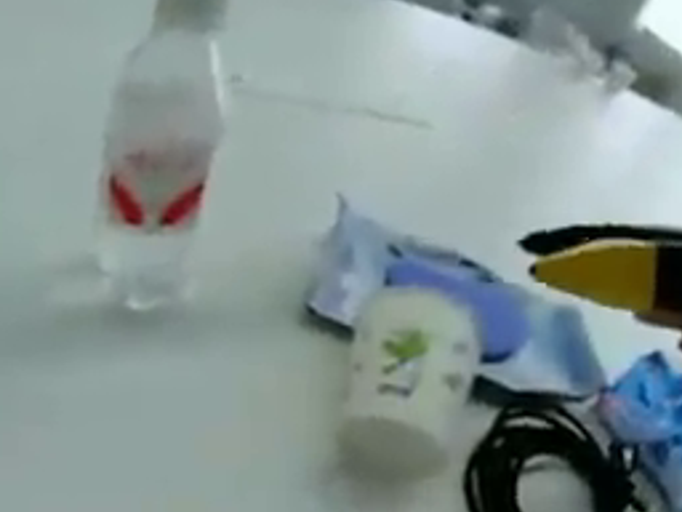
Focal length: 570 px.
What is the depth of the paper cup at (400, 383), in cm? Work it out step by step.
Physical size ~ 6.1 cm
Endpoints: (346, 376), (470, 392)
Size in pixels = sqrt((470 - 346)**2 + (392 - 376)**2) = 125 px
Depth = focal length * physical size / size in pixels = 570 * 6.1 / 125 = 27.8 cm
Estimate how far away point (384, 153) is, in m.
0.535
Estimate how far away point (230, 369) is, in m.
0.291
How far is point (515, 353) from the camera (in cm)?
38.9
